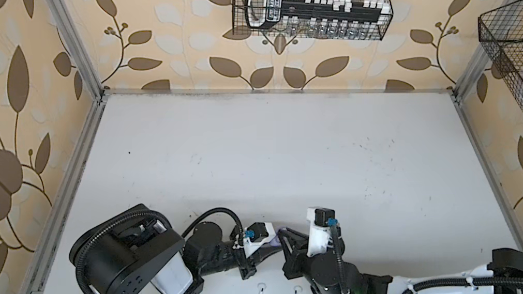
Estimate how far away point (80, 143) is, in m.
1.160
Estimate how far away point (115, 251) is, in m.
0.496
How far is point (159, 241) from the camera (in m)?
0.525
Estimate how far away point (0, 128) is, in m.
0.807
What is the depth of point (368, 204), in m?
0.981
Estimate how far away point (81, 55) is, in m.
1.136
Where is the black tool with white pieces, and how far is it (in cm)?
(267, 4), 84.7 cm
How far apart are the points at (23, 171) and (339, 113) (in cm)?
87.6
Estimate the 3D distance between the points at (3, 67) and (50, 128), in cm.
21.9
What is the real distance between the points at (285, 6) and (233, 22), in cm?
12.3
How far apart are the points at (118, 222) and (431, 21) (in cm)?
96.9
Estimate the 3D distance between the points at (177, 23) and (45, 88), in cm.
38.5
